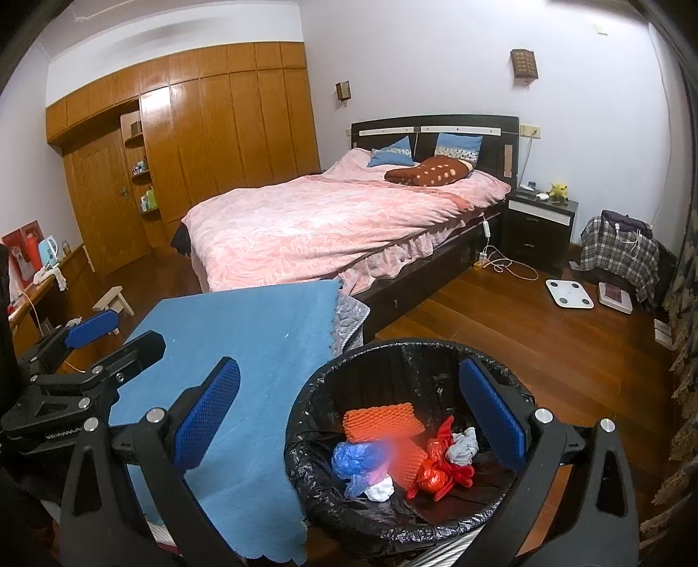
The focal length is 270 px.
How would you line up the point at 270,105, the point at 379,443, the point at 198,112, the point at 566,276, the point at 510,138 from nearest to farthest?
the point at 379,443, the point at 566,276, the point at 510,138, the point at 198,112, the point at 270,105

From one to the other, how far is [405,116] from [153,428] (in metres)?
2.816

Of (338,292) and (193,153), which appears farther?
(193,153)

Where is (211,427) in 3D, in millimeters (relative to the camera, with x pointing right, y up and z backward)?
(-56, -57, -87)

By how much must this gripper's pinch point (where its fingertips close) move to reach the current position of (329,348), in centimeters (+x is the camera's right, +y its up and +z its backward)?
(-4.0, -8.1, -37.2)

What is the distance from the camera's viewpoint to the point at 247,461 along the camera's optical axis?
291 mm

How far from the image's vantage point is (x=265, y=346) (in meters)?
0.502

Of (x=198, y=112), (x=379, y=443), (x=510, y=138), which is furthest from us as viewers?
(x=198, y=112)

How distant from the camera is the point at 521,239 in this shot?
5.002 feet

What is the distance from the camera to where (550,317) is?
1111mm

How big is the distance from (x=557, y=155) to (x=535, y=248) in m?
0.746

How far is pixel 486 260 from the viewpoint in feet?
5.295

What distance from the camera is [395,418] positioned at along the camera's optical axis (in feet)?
1.311

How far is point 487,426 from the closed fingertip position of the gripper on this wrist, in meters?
0.072

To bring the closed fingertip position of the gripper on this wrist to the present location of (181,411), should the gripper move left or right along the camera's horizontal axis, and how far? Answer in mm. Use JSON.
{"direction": "left", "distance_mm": 62}

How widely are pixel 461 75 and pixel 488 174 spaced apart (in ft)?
3.024

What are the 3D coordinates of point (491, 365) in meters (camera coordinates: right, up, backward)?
(0.225, -0.125, -0.370)

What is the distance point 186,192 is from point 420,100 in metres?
2.752

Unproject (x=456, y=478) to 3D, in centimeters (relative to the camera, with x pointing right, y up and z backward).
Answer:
(15.7, -28.1, -29.4)

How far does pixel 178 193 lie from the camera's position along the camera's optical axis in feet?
8.391

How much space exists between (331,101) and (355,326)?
129.19 inches

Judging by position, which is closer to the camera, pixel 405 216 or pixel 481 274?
pixel 405 216

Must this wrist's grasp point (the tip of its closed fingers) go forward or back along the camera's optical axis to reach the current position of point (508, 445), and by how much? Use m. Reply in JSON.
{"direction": "back", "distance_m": 0.060}

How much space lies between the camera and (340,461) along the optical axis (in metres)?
0.337

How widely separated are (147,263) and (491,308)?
360.0 centimetres

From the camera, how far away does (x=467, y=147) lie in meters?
1.711

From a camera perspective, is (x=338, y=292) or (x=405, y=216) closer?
(x=338, y=292)
